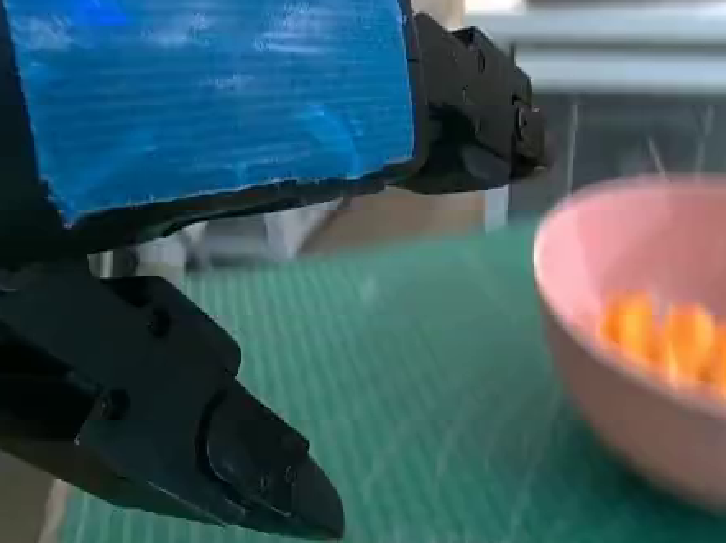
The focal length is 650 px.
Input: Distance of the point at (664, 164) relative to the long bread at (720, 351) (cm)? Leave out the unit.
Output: 104.7
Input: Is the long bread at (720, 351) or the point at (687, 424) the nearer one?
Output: point at (687, 424)
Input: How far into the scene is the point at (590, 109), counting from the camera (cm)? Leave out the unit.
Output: 115.7
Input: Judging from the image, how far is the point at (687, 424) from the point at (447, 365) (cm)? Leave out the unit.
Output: 17.6
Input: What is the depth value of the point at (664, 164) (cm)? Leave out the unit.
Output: 119.5
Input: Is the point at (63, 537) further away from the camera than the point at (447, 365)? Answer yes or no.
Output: No
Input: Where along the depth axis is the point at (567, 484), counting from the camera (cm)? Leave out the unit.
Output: 29.6
